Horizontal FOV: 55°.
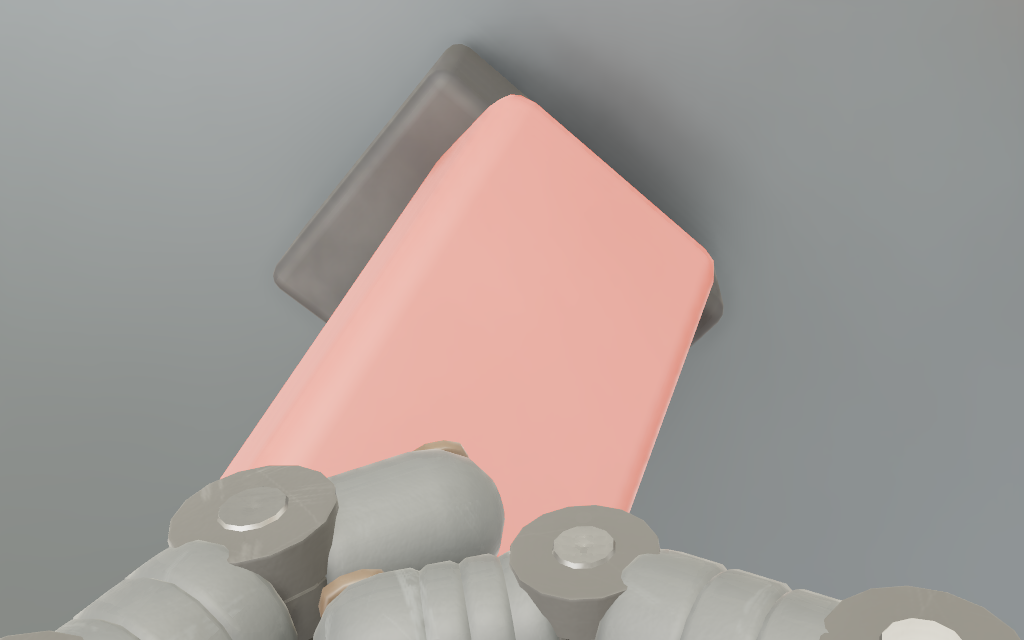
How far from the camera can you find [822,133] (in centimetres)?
35.1

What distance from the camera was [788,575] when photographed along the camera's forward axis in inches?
17.44

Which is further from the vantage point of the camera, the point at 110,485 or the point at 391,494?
the point at 110,485

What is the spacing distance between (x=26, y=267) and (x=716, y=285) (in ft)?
0.912

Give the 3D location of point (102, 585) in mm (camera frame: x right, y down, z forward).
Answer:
(-201, 130, 482)

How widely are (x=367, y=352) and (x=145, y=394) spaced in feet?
0.782

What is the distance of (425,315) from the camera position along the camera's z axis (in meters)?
0.239

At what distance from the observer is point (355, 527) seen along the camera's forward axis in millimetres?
113

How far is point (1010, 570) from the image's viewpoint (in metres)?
0.431

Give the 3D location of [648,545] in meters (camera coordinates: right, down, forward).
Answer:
(0.014, 0.024, 0.103)

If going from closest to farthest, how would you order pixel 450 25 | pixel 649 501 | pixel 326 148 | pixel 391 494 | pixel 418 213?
pixel 391 494, pixel 418 213, pixel 450 25, pixel 326 148, pixel 649 501

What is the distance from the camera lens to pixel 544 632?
99 millimetres

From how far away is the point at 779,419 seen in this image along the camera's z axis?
406mm

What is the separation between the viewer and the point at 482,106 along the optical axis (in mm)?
308

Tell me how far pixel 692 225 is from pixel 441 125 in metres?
0.112

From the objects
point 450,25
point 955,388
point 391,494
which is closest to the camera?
point 391,494

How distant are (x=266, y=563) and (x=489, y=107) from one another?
0.679ft

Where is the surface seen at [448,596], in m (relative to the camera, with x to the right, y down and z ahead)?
(-0.006, 0.028, 0.100)

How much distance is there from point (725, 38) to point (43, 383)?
31.9cm

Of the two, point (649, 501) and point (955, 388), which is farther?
point (649, 501)

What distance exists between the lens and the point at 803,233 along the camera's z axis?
368 mm

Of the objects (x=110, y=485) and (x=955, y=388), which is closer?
(x=955, y=388)

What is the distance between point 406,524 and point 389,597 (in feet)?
0.048
